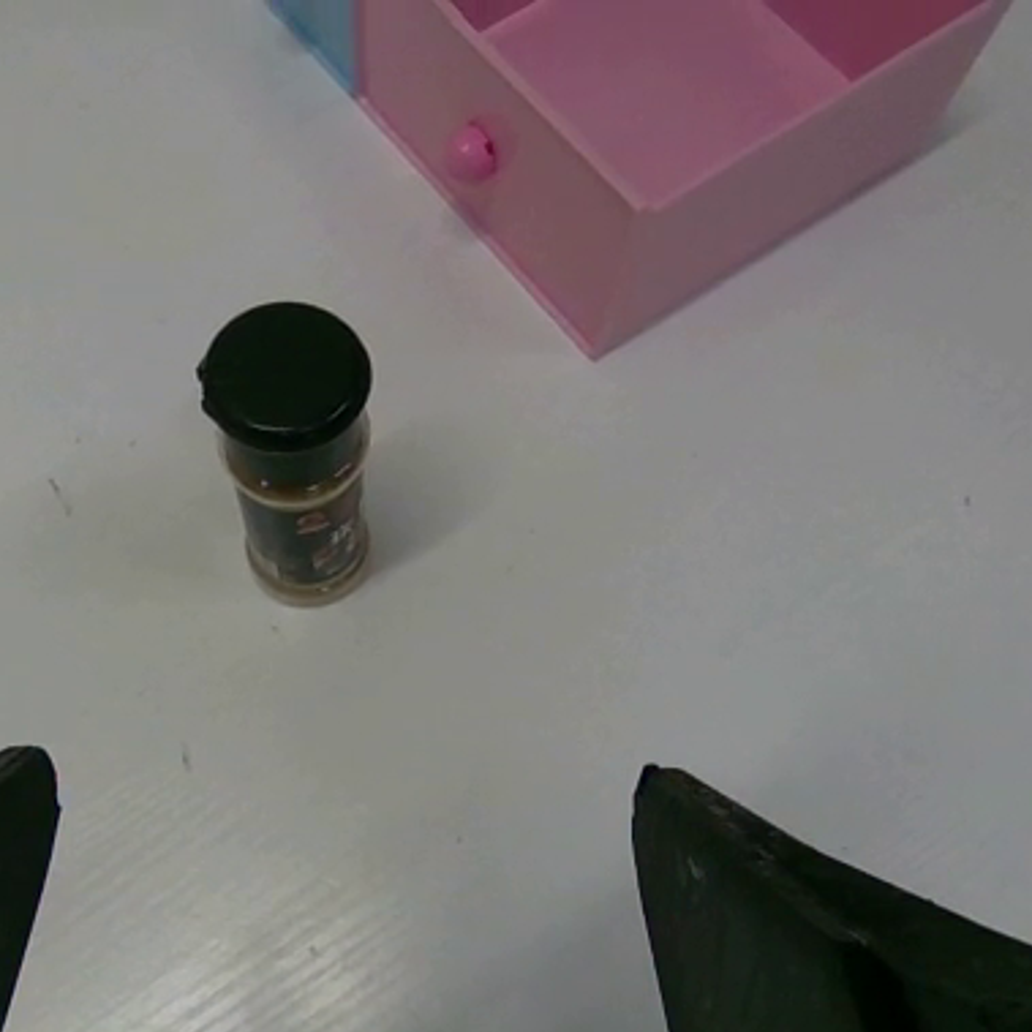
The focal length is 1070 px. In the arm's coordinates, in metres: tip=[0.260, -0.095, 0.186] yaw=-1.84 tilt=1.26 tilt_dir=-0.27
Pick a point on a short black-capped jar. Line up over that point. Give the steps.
Short black-capped jar: at (287, 379)
Spot straight below the gripper: (361, 939)
Gap right in the image ≈ -0.017 m
Gap up in the image ≈ 0.116 m
Image right, in the arm's axes = (cos(yaw), sin(yaw)) = (cos(-1.84), sin(-1.84)) = (-0.266, -0.964)
Image up, in the arm's axes = (-sin(yaw), cos(yaw)) = (0.964, -0.266)
Move = gap right * image right + gap up * image up = -0.017 * (-0.266, -0.964) + 0.116 * (0.964, -0.266) = (0.116, -0.014) m
New position = tip + move = (0.260, -0.095) + (0.116, -0.014) = (0.376, -0.109) m
Length of the move = sqrt(0.116^2 + (-0.014)^2) = 0.117 m
Lined up before moving (within 0.02 m)? 0.117 >= 0.02, so no
